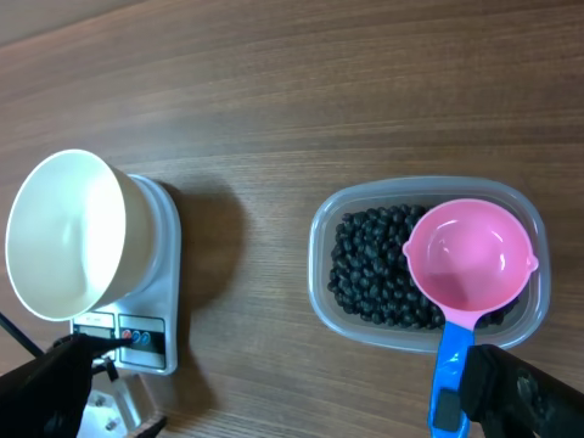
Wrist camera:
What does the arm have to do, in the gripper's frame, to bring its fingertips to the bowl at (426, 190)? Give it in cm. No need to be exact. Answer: right 10 centimeters; down 3 centimeters; forward 20 centimeters
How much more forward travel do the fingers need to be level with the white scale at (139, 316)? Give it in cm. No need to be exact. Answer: 27 centimeters
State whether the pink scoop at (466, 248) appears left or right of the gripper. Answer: right
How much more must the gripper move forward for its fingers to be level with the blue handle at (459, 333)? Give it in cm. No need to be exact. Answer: 13 centimeters
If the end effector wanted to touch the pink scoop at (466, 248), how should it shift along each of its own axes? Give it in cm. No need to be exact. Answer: right 13 centimeters; down 6 centimeters; forward 17 centimeters
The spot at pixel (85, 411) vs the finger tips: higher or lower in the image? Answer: lower
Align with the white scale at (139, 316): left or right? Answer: left
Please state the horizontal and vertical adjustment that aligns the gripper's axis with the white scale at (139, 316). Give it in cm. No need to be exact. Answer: left 16 centimeters; down 21 centimeters
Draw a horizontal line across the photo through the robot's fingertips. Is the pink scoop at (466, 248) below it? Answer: no
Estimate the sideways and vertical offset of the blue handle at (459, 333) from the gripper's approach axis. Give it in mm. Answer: right 112 millimeters; down 101 millimeters
